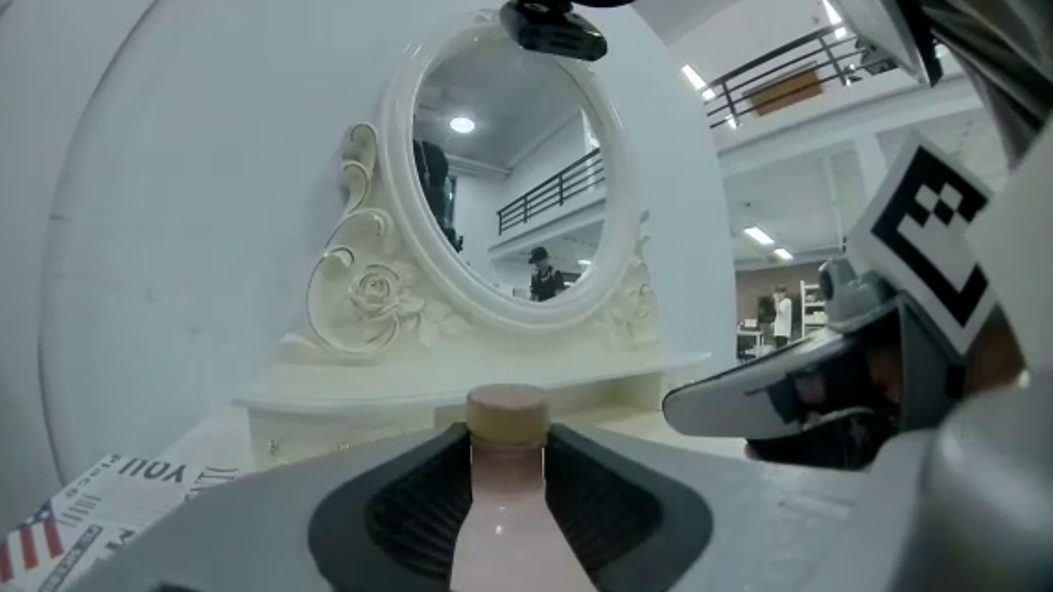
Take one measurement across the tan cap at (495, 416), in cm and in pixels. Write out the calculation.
Physical span: about 3.2 cm
Edge pixels: (465, 416), (548, 416)
Span in the image = 548 - 465 = 83 px
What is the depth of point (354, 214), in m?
0.324
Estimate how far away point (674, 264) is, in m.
0.696
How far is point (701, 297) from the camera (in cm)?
77.8
